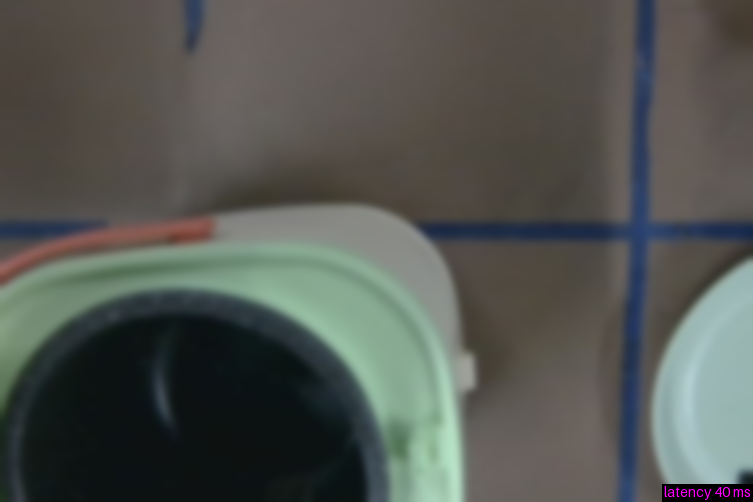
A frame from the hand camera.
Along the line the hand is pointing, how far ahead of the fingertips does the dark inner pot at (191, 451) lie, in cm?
about 20.5cm
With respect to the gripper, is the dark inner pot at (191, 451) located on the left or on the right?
left
